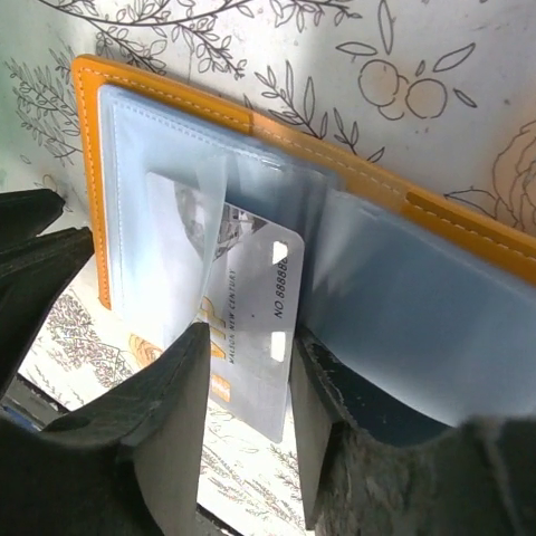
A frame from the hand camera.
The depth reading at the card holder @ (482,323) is 10.4 cm.
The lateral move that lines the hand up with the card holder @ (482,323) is 5.1 cm to the right.
